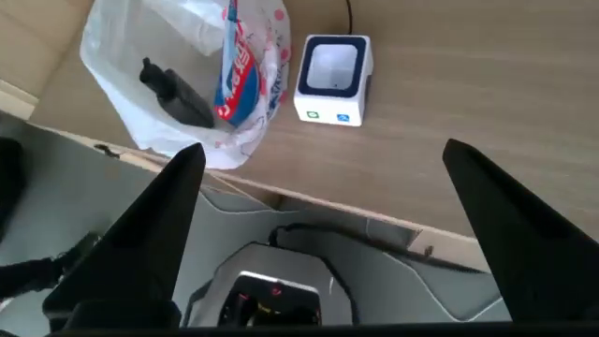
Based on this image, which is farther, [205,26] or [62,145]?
[62,145]

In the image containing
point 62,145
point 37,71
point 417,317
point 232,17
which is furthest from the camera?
point 62,145

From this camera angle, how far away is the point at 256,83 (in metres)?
0.43

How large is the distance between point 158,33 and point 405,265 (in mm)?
957

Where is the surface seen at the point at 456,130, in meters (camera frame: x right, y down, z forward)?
(0.209, -0.048, 0.404)

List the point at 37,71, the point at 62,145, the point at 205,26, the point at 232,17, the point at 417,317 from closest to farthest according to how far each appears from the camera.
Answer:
1. the point at 232,17
2. the point at 205,26
3. the point at 37,71
4. the point at 417,317
5. the point at 62,145

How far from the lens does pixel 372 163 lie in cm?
41.6

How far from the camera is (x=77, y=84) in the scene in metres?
0.62

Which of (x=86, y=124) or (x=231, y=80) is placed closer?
(x=231, y=80)

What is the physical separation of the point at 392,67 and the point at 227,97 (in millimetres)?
249

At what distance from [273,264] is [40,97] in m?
0.69

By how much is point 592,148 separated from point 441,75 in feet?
0.65

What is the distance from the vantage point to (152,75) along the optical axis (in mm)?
410

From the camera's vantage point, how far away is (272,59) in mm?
426

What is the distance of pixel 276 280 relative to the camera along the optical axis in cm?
86.6

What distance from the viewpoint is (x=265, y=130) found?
18.58 inches

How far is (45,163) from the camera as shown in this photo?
157.0cm

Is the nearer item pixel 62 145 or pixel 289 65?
pixel 289 65

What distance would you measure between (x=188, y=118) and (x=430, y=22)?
0.40 meters

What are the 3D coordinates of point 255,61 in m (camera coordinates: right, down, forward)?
(-0.061, -0.147, 0.425)

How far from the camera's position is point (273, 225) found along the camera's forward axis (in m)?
1.14

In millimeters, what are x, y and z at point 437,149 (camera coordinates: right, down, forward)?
(183, -23, 402)

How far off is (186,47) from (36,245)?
1444 millimetres
